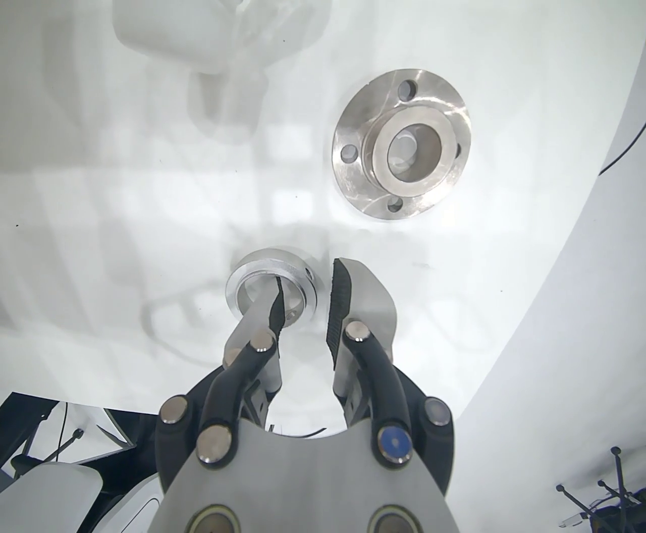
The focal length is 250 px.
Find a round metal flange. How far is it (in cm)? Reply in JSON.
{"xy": [402, 136], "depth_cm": 10.0}
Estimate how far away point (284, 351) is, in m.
0.175
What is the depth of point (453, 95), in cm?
9.8
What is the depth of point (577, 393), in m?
1.129
